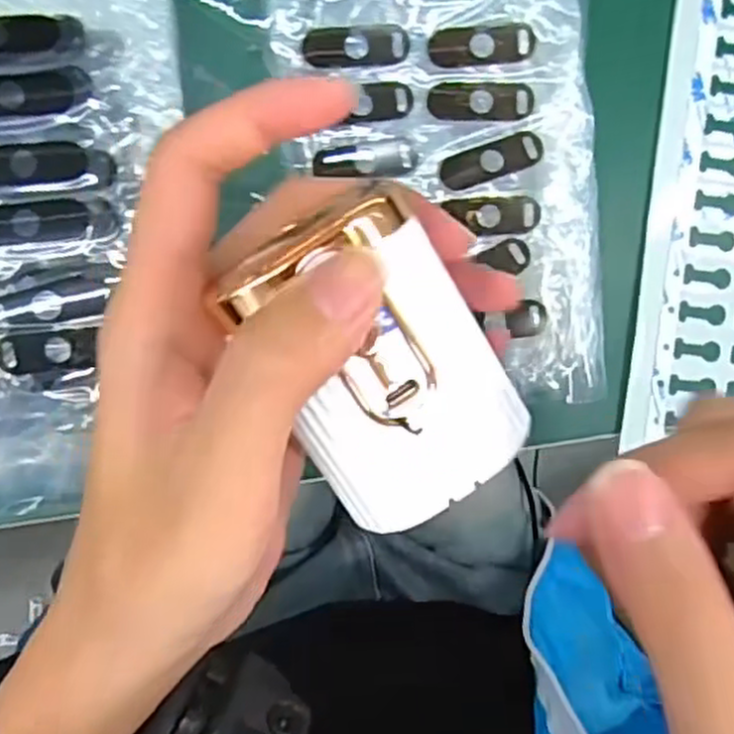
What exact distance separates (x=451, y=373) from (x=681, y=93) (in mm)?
219

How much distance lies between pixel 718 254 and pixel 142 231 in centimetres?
25.8

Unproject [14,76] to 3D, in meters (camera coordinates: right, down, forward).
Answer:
(-0.120, -0.098, 0.256)

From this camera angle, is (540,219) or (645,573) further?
(540,219)

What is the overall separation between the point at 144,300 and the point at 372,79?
0.499 feet

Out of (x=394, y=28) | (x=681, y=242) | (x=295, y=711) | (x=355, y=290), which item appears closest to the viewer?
(x=355, y=290)

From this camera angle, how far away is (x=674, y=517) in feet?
0.516

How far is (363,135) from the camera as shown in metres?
0.292

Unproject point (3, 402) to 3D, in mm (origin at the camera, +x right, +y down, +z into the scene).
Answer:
(-127, 12, 262)

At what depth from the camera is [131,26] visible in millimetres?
268

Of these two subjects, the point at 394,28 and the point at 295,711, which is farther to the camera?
the point at 394,28

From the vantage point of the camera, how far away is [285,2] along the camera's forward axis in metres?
0.282

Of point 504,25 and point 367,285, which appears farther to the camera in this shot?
point 504,25

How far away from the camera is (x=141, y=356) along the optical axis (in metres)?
0.181

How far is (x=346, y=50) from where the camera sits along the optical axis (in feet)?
0.947

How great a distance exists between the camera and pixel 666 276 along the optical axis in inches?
12.98

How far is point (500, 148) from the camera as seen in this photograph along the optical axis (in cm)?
29.4

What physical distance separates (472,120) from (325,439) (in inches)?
6.74

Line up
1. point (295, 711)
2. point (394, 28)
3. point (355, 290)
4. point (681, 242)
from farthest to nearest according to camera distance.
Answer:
point (681, 242) → point (394, 28) → point (295, 711) → point (355, 290)

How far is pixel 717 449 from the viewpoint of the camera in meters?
0.164

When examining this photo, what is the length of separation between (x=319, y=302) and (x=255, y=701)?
0.143 meters

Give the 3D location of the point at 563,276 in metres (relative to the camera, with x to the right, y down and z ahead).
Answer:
(0.078, -0.036, 0.299)

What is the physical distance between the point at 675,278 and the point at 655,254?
15 mm
